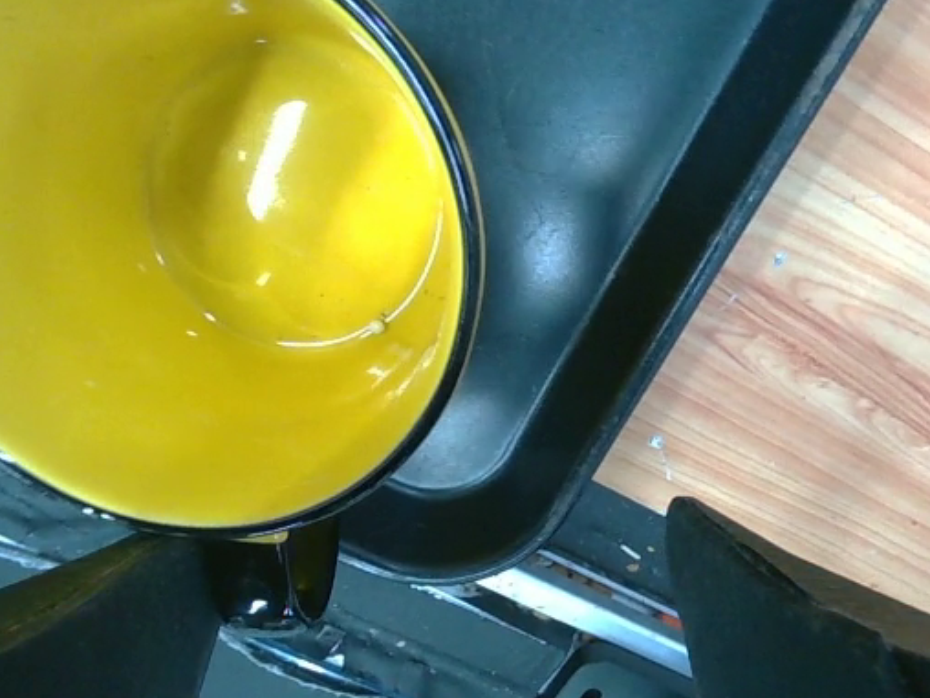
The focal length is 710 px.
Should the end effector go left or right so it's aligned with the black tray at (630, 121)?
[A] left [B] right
B
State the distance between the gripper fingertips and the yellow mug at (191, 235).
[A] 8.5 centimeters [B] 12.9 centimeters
A
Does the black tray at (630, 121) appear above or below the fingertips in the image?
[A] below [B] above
B
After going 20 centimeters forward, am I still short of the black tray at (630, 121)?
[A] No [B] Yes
A
